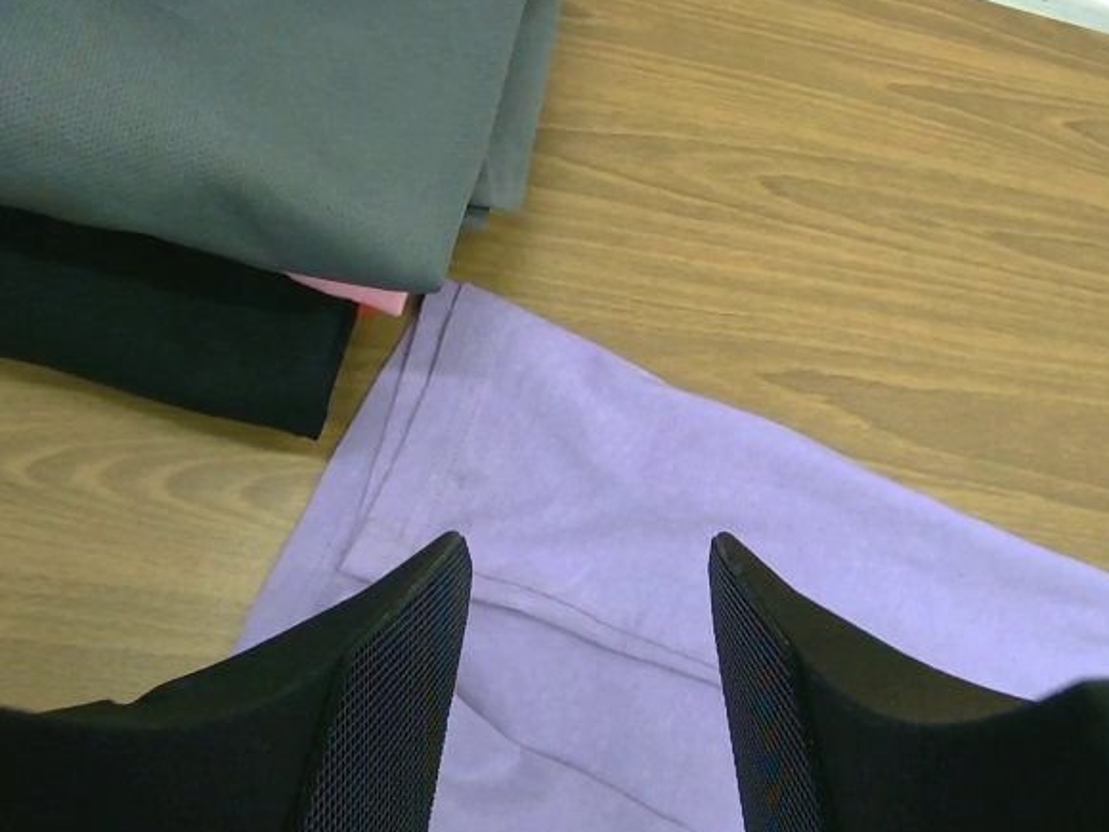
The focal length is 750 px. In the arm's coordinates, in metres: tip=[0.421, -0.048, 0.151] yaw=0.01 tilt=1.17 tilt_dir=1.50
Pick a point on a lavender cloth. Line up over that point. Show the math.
Lavender cloth: at (587, 477)
Spot straight below the gripper: (533, 607)
Error right in the image ≈ 0.019 m
Error up in the image ≈ 0.049 m
Image right, in the arm's axes = (cos(yaw), sin(yaw)) = (cos(0.01), sin(0.01)) = (1.000, 0.010)
Image up, in the arm's axes = (-sin(yaw), cos(yaw)) = (-0.010, 1.000)
Move = error right × image right + error up × image up = 0.019 × (1.000, 0.010) + 0.049 × (-0.010, 1.000) = (0.019, 0.049) m
Goal = tip + move = (0.421, -0.048) + (0.019, 0.049) = (0.440, 0.001) m
Distance to move = √(0.019² + 0.049²) = 0.053 m
Lined up already (within 0.02 m)? 0.053 ≥ 0.02, so no
